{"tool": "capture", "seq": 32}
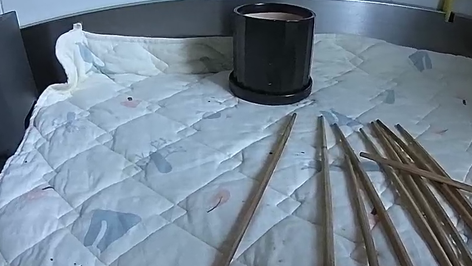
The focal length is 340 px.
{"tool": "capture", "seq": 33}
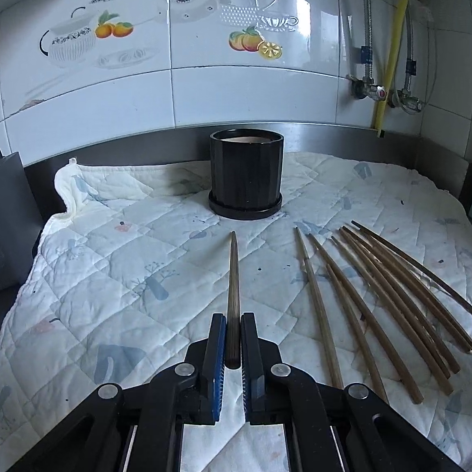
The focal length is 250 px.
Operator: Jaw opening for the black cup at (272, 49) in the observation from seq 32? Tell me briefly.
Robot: Edge to edge, the black cup at (272, 49) in the observation from seq 32 spans 9.8 centimetres.
